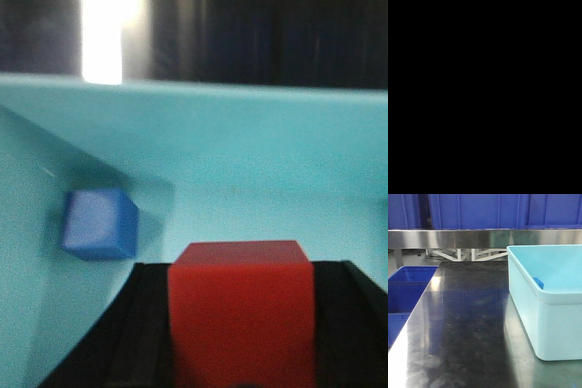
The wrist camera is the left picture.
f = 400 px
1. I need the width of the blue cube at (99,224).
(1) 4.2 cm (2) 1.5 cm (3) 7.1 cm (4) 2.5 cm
(1) 4.2 cm
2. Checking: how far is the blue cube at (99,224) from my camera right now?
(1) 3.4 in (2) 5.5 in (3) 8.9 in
(3) 8.9 in
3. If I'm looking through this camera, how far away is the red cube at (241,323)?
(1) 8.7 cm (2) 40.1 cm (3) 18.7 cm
(1) 8.7 cm
